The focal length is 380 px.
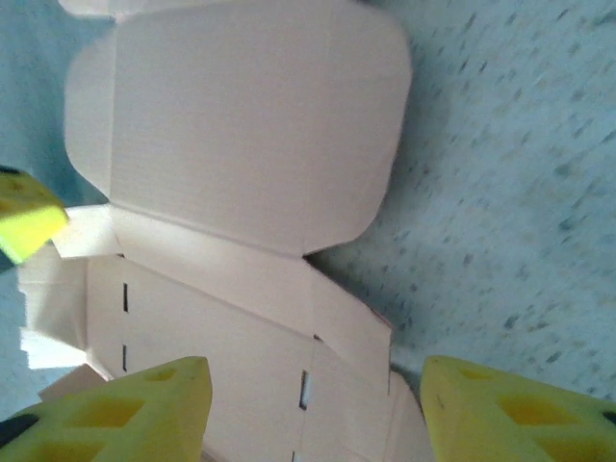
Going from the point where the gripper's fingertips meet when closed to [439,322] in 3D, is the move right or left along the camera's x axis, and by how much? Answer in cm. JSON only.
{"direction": "right", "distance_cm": 4.8}

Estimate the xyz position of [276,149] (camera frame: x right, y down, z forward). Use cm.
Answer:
(-1.3, -3.5, 15.5)

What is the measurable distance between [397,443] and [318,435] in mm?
40

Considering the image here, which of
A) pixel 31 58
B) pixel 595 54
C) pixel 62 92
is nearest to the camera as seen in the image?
pixel 595 54

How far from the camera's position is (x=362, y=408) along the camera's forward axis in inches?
6.42

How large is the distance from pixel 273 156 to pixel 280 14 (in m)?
0.058

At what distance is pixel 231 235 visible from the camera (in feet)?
0.572

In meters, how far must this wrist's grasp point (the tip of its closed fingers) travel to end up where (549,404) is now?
0.049

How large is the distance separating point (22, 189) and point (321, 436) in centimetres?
22.0

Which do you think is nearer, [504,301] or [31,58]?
[504,301]

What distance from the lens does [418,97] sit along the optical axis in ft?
0.459

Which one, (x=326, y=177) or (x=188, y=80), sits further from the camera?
(x=188, y=80)

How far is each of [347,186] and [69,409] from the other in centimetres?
10.6

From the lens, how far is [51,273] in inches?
10.52

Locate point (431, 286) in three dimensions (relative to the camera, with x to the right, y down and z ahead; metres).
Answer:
(0.046, 0.020, 0.143)

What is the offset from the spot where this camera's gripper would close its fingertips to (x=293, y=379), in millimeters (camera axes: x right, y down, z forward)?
(-9, 36, 89)

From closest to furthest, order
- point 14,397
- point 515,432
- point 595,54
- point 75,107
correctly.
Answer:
point 515,432 < point 595,54 < point 75,107 < point 14,397

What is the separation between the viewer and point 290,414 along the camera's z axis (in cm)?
18.6

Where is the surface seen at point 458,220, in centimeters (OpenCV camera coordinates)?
(5.4, -0.5, 13.5)

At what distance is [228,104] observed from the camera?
0.166 metres

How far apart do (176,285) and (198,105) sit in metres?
0.105

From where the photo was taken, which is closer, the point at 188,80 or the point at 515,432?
the point at 515,432

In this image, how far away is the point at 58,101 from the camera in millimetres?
286

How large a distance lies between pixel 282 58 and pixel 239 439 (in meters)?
0.194

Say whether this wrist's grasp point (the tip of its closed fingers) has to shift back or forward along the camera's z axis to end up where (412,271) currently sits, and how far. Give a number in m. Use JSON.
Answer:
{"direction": "forward", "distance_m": 0.053}

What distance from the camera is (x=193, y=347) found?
0.219 metres

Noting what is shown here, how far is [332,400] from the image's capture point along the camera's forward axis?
17.1cm
